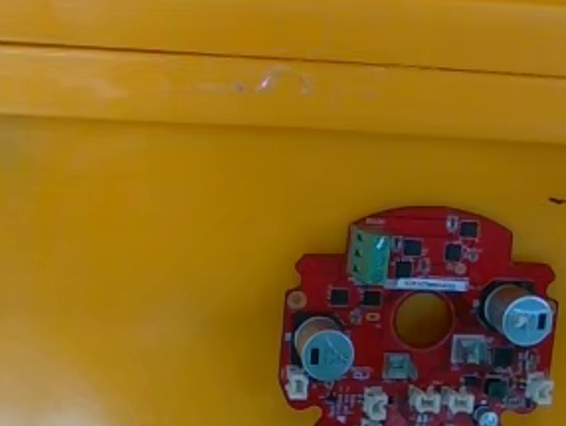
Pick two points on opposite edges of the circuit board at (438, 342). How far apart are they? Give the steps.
True size ≈ 9.0 cm
Edges: (283, 334), (552, 348)
Size in pixels = sqrt((552 - 283)^2 + (348 - 334)^2) = 269 px
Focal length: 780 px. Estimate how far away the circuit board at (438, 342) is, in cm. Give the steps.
Depth = focal length * true size / size in pixels = 780 * 9.0 / 269 = 26.1 cm
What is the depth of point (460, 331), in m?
0.254
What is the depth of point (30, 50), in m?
0.165
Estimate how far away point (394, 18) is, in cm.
16.6
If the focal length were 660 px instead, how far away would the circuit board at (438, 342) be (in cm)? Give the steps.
Depth = focal length * true size / size in pixels = 660 * 9.0 / 269 = 22.1 cm
